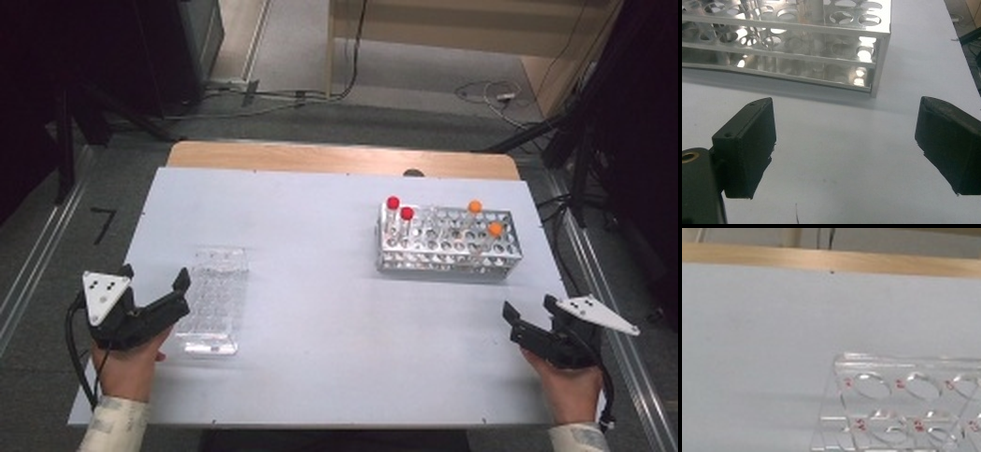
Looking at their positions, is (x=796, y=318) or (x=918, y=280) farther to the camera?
(x=918, y=280)

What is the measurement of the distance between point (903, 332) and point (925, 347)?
24 mm

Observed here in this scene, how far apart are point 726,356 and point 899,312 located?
0.175 meters

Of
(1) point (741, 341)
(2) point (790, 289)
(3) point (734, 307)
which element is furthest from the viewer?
(2) point (790, 289)

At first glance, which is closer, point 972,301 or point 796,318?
point 796,318

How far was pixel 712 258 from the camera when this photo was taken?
0.456 meters

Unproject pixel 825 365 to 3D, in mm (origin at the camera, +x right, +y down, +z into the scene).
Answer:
(-5, 19, 299)

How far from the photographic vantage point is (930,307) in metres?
0.403

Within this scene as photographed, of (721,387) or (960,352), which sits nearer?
(721,387)

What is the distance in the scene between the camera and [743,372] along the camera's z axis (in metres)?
0.275

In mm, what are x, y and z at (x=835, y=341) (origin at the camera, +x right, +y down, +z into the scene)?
(3, 2, 327)

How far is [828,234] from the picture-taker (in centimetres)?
160.2

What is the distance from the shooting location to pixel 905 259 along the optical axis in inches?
21.33

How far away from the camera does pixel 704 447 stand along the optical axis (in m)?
0.217

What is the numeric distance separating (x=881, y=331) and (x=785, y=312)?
0.280 feet

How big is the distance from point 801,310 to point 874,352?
0.078 metres

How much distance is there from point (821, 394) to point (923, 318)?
0.507 feet

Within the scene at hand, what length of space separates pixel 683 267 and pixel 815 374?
0.196 m

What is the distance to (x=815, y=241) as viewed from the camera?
5.488 ft

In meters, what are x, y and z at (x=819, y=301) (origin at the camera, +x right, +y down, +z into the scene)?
(-0.012, -0.036, 0.375)

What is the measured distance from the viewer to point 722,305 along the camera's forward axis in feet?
1.118

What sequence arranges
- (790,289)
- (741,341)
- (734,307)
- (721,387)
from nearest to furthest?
(721,387), (741,341), (734,307), (790,289)

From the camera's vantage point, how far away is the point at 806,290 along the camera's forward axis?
389 millimetres
